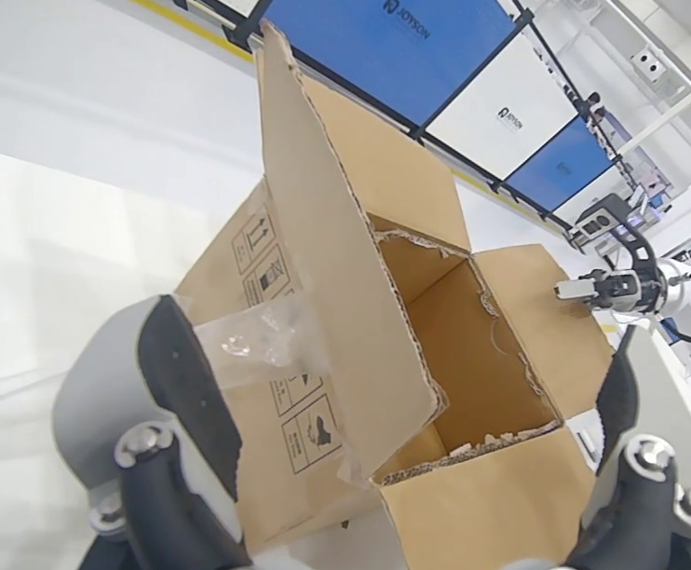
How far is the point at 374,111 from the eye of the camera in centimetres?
290.8

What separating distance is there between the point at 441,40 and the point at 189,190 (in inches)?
75.65

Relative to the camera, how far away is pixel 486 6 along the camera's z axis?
2515 millimetres

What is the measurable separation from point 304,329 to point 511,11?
308.1cm

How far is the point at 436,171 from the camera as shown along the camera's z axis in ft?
1.772

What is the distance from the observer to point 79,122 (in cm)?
138.8

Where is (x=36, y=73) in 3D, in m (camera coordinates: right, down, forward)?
(-0.903, -0.618, 1.394)

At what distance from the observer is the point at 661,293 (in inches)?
20.01

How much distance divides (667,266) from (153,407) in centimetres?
62.5

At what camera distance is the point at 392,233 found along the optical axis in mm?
449

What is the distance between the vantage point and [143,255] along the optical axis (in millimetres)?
440

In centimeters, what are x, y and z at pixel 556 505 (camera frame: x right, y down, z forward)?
(16.9, 17.8, 33.0)

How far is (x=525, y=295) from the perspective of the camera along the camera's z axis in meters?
0.510

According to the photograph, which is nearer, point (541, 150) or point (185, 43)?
point (185, 43)

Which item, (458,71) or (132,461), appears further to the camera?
(458,71)

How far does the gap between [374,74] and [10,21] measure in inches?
70.52

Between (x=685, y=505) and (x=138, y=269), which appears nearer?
(x=685, y=505)
